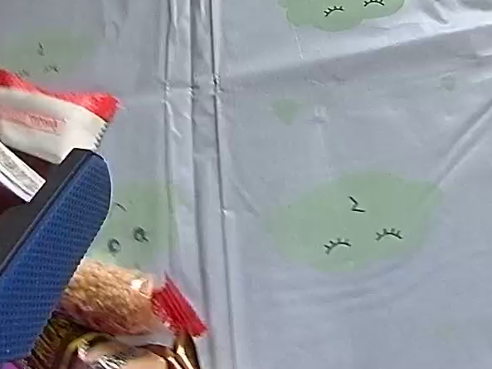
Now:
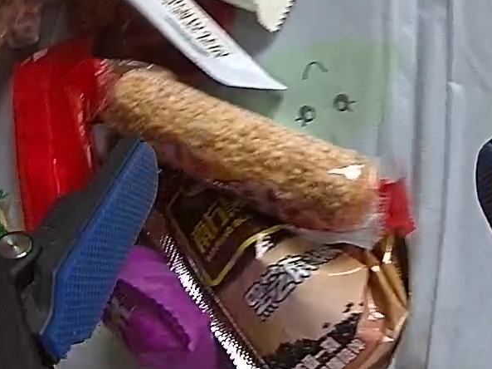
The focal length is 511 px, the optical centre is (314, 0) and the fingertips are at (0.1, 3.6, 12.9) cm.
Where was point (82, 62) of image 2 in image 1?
out of view
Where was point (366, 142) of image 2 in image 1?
[160, 264]
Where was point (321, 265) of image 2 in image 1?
[129, 360]
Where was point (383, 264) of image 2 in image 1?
[177, 355]
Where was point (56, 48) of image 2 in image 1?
out of view
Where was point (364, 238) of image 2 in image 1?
[163, 338]
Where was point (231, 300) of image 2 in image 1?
out of view
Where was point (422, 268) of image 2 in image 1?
[221, 358]
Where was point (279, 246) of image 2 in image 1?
[95, 348]
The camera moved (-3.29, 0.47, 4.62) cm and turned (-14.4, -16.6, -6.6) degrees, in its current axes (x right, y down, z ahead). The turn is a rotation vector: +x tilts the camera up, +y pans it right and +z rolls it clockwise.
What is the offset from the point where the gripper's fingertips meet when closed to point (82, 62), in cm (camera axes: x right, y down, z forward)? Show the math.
In image 1: out of view, so can't triangulate
Estimated depth: about 21.6 cm
Right of the camera: about -10.7 cm
Down from the camera: about 2.8 cm
From the fingertips = (right, down, depth) - fingertips = (-10.7, 2.8, 21.6) - (0.1, 3.6, 12.9) = (-10.8, -0.8, 8.7) cm
Between the fingers? no
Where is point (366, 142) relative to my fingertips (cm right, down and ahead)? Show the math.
In image 1: (160, 264)
Lens distortion: too large to triangulate
Estimated depth: about 17.7 cm
Right of the camera: about 1.8 cm
Down from the camera: about 5.1 cm
From the fingertips = (right, down, depth) - fingertips = (1.8, 5.1, 17.7) - (0.1, 3.6, 12.9) = (1.7, 1.5, 4.8) cm
Between the fingers? no
